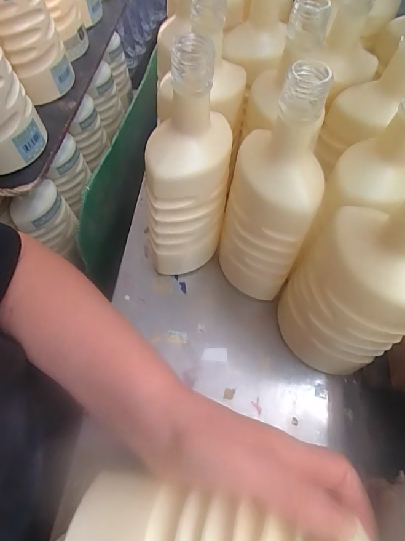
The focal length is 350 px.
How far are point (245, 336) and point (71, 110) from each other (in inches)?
17.00

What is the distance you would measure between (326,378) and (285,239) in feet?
0.560

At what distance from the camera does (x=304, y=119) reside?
245 millimetres

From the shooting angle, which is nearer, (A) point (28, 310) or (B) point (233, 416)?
(B) point (233, 416)

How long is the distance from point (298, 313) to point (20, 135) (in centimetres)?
40.0

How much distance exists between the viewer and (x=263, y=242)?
12.90 inches

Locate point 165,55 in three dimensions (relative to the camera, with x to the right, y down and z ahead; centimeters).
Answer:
(-4.0, -22.8, 36.0)

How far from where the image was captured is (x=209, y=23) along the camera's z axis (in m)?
0.281

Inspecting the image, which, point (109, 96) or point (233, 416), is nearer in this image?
point (233, 416)

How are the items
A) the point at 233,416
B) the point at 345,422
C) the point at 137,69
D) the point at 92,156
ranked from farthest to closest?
1. the point at 137,69
2. the point at 92,156
3. the point at 345,422
4. the point at 233,416

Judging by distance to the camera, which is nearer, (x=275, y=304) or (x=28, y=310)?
(x=28, y=310)

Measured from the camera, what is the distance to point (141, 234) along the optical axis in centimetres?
45.2

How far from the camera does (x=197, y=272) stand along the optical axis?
1.426 feet

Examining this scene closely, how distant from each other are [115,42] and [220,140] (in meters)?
0.604

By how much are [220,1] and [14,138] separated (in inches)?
11.90

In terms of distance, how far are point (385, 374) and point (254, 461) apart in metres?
0.202

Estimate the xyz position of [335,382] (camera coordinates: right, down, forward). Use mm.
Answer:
(141, 118, 382)

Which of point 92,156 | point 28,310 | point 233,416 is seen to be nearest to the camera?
point 233,416

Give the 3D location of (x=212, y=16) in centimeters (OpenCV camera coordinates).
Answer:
(0.9, -20.7, 27.6)

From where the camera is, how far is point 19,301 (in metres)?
0.290

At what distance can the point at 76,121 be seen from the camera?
65.0 centimetres

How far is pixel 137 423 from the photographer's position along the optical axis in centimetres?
24.0

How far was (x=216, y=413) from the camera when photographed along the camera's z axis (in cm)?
22.9
